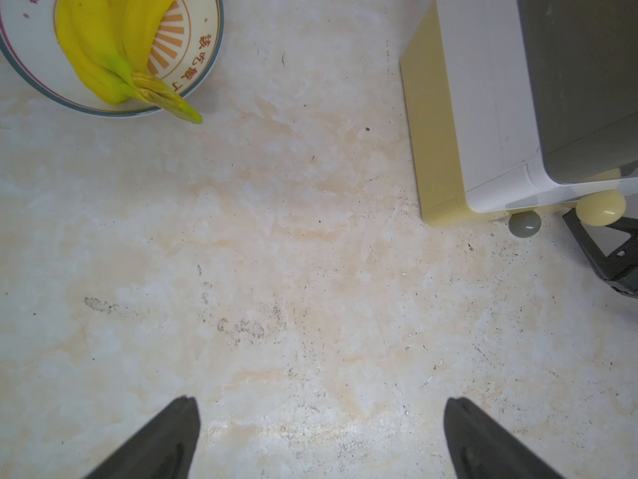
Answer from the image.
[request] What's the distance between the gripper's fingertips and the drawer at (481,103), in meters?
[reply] 0.230 m
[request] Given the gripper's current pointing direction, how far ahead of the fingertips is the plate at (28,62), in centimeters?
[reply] 22.9 cm
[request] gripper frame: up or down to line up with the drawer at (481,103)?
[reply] up
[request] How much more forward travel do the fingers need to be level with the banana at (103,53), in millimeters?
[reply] 195 mm
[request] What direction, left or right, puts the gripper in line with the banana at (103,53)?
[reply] left
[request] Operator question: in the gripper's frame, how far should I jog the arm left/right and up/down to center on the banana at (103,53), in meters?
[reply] left 0.167 m, up 0.125 m
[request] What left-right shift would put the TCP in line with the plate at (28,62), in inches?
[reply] left 10.1 in
